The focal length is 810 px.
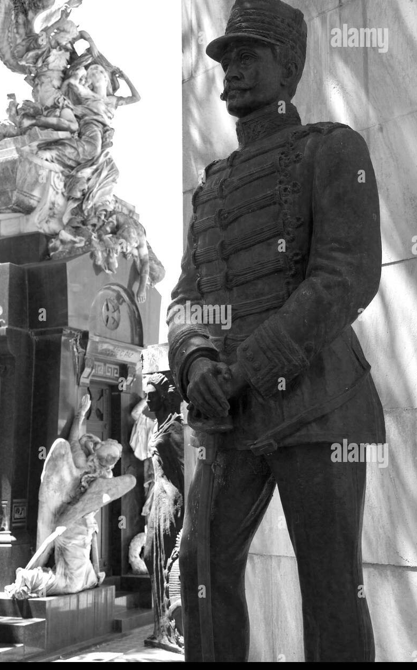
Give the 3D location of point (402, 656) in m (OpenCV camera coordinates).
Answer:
(0.96, 1.59, 4.01)

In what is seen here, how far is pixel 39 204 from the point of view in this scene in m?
12.9

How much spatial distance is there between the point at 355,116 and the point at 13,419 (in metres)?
8.13

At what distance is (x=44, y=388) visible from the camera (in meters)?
11.8

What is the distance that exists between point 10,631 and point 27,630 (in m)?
0.21

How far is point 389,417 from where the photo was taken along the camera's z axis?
4235 mm

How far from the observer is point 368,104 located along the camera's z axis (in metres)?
4.54

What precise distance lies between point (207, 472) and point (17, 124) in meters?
11.6

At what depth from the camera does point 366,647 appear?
2.61 m

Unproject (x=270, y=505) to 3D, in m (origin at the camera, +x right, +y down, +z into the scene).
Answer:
(0.36, 0.98, 4.66)

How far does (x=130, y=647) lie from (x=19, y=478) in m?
2.94

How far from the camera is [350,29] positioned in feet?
15.2

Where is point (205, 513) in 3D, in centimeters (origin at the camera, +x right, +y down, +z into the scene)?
(-1, 62, 282)

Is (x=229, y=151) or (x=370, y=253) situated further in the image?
(x=229, y=151)

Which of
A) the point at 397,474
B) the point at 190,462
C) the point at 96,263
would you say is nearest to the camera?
the point at 397,474

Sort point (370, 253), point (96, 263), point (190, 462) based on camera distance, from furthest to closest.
point (96, 263) → point (190, 462) → point (370, 253)

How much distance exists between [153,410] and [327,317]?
6605mm

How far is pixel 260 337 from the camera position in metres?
2.62

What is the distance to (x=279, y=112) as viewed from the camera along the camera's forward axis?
3.03 m

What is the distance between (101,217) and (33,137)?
166 centimetres

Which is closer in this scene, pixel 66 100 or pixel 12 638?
pixel 12 638

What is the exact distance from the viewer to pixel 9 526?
1115 centimetres

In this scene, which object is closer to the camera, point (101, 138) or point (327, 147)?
point (327, 147)
